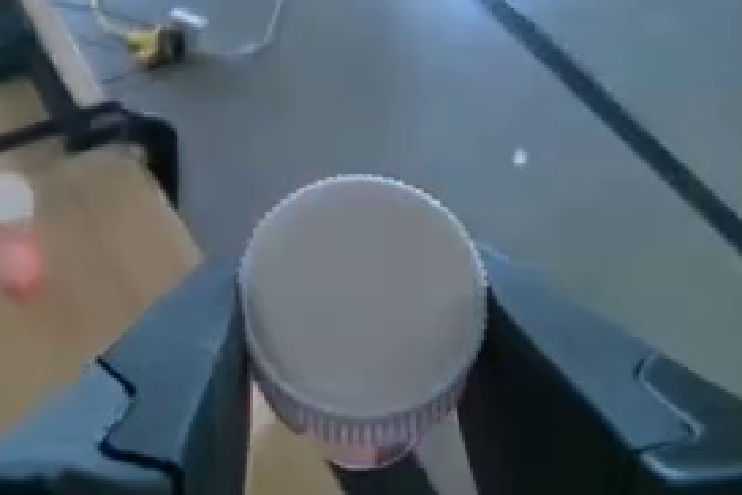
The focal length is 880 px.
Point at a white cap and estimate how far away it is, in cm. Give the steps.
Position in the image: (365, 303)
Edge pixels: (265, 215), (455, 405)
Apparent size = √((455 − 265)² + (405 − 215)²) = 269 px
Actual size ≈ 2.7 cm
Distance from the camera = focal length × actual size / apparent size = 880 × 2.7 / 269 = 8.8 cm
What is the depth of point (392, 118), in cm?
189.0
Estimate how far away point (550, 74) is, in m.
2.03
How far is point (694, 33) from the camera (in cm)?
217.9
